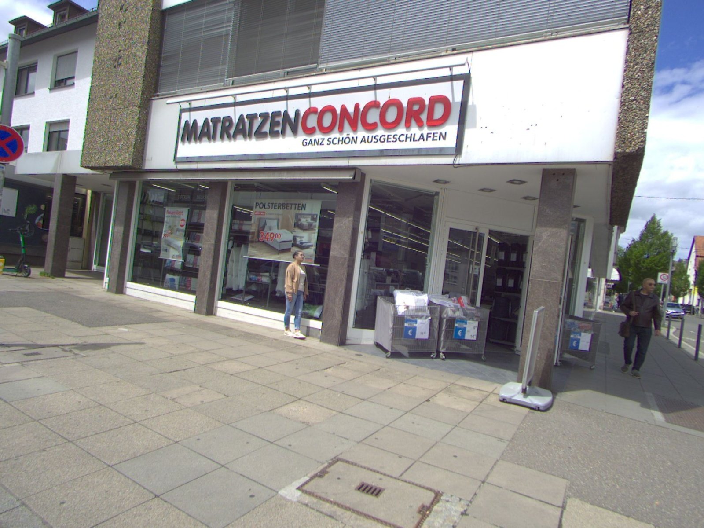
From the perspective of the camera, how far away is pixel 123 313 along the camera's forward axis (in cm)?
813

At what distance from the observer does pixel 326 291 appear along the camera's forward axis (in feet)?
28.4

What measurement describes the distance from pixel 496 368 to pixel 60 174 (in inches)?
495

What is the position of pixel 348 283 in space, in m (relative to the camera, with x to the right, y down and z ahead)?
(-0.06, 0.33, 7.43)

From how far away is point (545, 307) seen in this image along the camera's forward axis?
18.8 feet

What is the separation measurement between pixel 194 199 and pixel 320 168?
490 cm

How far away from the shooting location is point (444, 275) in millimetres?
7931

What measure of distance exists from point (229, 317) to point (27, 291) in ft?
16.0

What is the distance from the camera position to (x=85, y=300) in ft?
30.2

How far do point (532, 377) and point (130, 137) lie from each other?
9.37 meters

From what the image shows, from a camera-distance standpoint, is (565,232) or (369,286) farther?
(369,286)

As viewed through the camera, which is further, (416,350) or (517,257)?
(517,257)

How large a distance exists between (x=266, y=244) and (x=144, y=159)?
12.2 ft

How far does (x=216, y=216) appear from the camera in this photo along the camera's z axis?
8994 mm

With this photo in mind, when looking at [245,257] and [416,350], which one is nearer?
[416,350]

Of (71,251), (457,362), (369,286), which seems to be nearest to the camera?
(457,362)

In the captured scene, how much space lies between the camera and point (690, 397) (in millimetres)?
6803

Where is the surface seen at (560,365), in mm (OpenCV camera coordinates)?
(3637, 1704, 7577)

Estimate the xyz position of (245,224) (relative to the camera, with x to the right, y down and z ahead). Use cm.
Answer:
(-246, -88, 1004)

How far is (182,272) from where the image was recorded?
35.8 ft

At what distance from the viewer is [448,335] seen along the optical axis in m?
7.60

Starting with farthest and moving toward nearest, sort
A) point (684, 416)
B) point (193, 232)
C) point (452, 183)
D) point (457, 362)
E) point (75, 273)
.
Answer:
point (75, 273) → point (193, 232) → point (452, 183) → point (457, 362) → point (684, 416)

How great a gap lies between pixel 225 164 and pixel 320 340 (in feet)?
12.4
